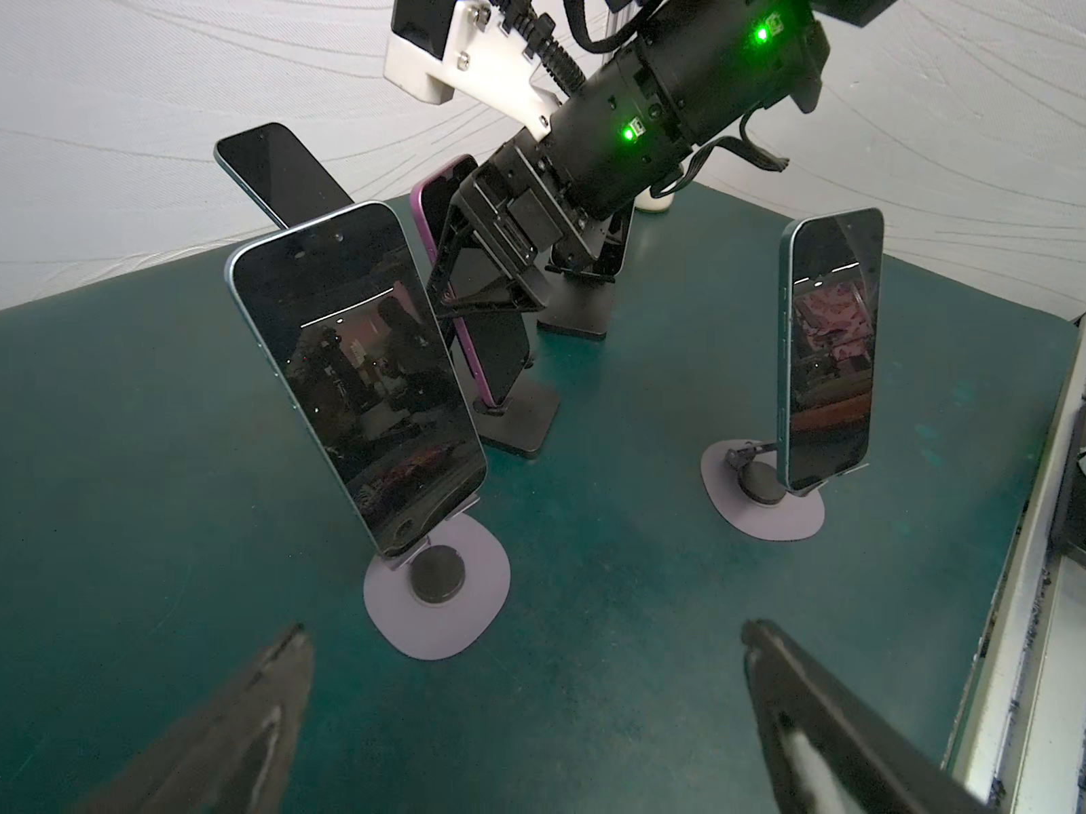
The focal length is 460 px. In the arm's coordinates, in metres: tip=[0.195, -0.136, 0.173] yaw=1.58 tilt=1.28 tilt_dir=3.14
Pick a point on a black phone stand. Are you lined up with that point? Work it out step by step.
Black phone stand: pixel (521, 422)
Spot straight below the gripper: (504, 794)
Offset right in the image: about 0.008 m
Offset up in the image: about 0.212 m
Image right, in the arm's axes = (cos(yaw), sin(yaw)) = (cos(1.58), sin(1.58)) = (-0.009, 1.000)
Image up, in the arm's axes = (-sin(yaw), cos(yaw)) = (-1.000, -0.009)
Move = offset right * image right + offset up * image up = 0.008 * (-0.009, 1.000) + 0.212 * (-1.000, -0.009) = (-0.212, 0.006) m
Target = tip + move = (0.195, -0.136) + (-0.212, 0.006) = (-0.017, -0.130) m
Length of the move = sqrt((-0.212)^2 + 0.006^2) = 0.212 m
Lined up (within 0.02 m)? 0.212 >= 0.02, so no
